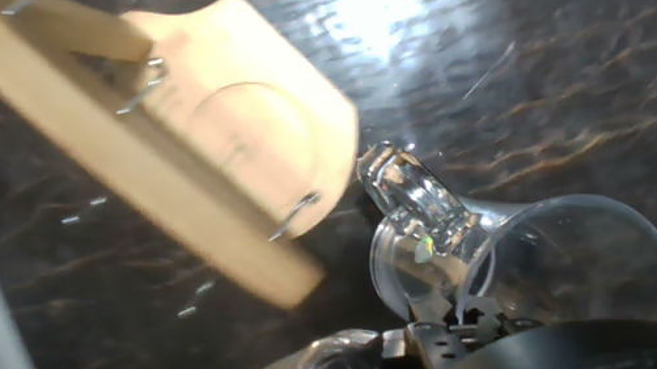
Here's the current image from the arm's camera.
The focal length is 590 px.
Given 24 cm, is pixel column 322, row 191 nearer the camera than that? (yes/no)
no
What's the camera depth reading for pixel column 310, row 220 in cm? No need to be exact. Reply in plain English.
About 45 cm from the camera.
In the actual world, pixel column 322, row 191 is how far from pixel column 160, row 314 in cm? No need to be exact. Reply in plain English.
Close to 16 cm.
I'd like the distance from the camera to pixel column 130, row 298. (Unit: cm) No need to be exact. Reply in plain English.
I'd say 47 cm.
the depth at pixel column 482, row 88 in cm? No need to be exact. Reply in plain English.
The depth is 43 cm.
